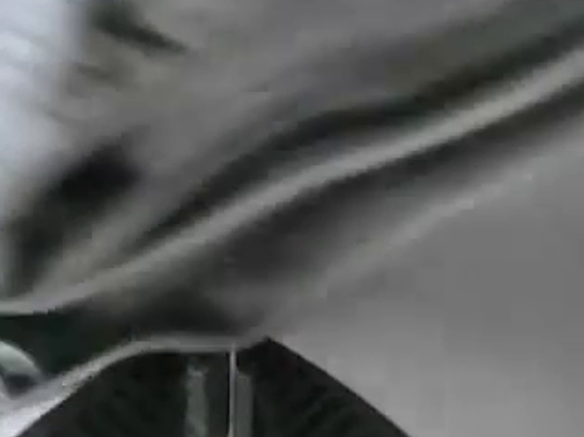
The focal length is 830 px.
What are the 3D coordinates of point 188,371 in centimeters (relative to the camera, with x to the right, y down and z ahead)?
(-1.5, 2.2, 11.9)

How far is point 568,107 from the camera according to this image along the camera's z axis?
130 millimetres

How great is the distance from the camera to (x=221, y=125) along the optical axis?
136mm

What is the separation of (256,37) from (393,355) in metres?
0.071

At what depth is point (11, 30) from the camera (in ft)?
0.449

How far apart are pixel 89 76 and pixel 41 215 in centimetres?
3.3

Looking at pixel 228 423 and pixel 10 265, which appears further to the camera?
pixel 10 265

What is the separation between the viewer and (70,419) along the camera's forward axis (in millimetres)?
105

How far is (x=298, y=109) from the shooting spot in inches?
5.26

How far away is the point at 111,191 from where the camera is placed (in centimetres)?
14.9

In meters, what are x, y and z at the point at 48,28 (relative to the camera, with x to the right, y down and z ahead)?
(-0.040, -0.031, 0.136)

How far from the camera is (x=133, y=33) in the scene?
0.443ft

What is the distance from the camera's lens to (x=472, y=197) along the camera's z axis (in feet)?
0.467

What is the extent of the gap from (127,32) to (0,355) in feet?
0.267

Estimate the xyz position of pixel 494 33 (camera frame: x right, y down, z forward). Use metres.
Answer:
(0.030, -0.028, 0.123)

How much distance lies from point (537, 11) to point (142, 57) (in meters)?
0.063

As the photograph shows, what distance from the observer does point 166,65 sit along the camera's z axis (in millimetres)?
134

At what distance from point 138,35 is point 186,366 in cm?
5.4

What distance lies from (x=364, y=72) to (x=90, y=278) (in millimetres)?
67

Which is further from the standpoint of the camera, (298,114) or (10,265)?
(10,265)
